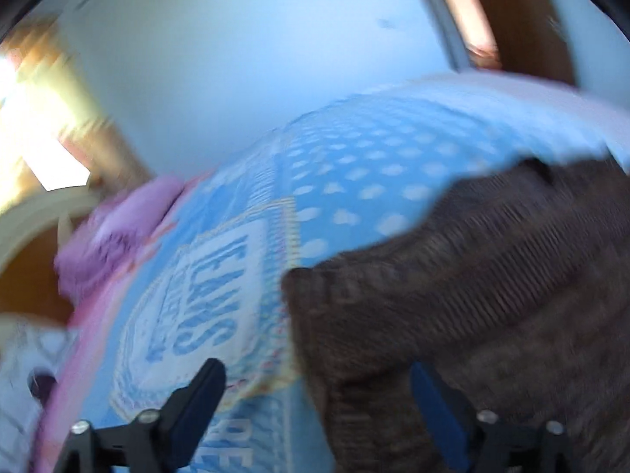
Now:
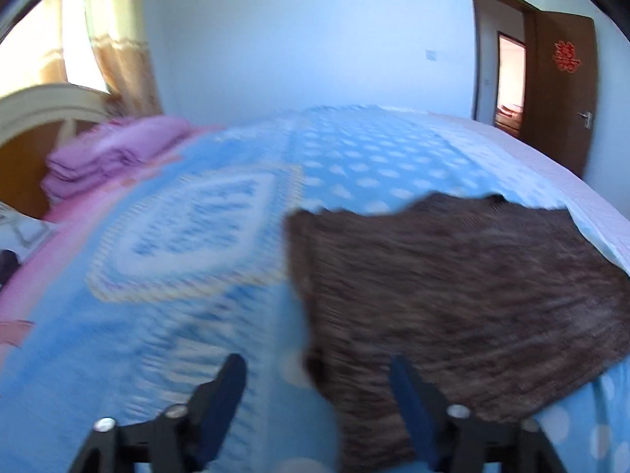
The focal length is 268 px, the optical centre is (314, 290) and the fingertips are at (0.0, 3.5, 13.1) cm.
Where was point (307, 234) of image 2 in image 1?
[305, 308]
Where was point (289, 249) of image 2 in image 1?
[292, 329]
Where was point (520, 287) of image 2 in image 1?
[602, 299]
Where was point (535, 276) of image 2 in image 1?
[613, 271]
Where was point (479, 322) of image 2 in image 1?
[561, 384]
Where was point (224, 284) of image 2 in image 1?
[232, 392]
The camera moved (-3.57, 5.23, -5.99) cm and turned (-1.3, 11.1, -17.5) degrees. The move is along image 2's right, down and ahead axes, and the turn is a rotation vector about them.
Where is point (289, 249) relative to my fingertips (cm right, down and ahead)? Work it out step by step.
In image 1: (292, 329)
Lens distortion: small
With the camera's turn undone = (292, 329) rotated by (1.3, -11.1, 17.5) degrees = (229, 307)
Shift in x = 229 - 289 = -60 px
Pixels from centre = 229 - 314 = -85 px
Depth = (focal length × move right - pixels from centre × move ahead) / shift = (268 × (-3.57) - (-85) × (-5.99)) / (-60) = (-956.76 - 509.15) / (-60) = -1465.91 / (-60) = 24.4 cm
Right of the camera = (x - centre x) × depth / focal length = (289 - 314) × 24.4 / 268 = -2.3 cm
Down from the camera = (y - centre y) × depth / focal length = (249 - 290) × 24.4 / 268 = -3.7 cm
Offset = (right, down, depth) - fingertips = (-2.3, -3.7, 24.4) - (0.0, 3.5, 13.1) = (-2.3, -7.2, 11.3) cm
Would the fingertips close on that exact spot? no
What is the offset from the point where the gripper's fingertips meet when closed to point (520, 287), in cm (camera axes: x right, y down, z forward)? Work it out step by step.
In image 1: (602, 299)
Lens distortion: too large to triangulate
Depth ≈ 18.5 cm
Right of the camera ≈ 18.2 cm
Down from the camera ≈ -0.3 cm
Offset = (right, down, depth) - fingertips = (18.2, -0.3, 18.5) - (0.0, 3.5, 13.1) = (18.2, -3.8, 5.4) cm
Would the fingertips close on that exact spot? no
